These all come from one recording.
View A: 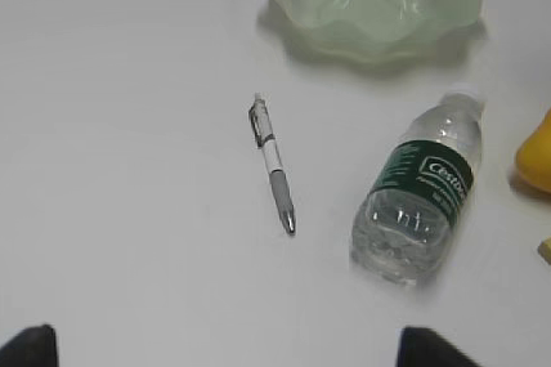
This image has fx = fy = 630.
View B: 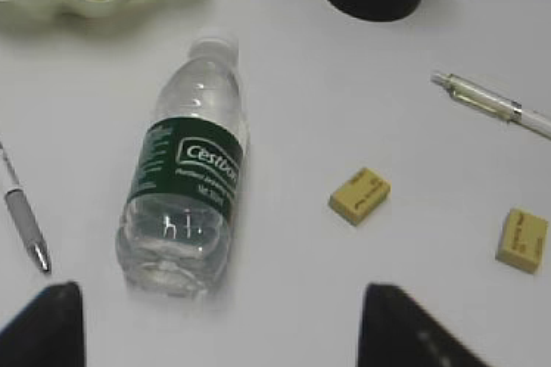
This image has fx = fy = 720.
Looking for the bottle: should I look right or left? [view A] right
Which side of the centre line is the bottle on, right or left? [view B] left
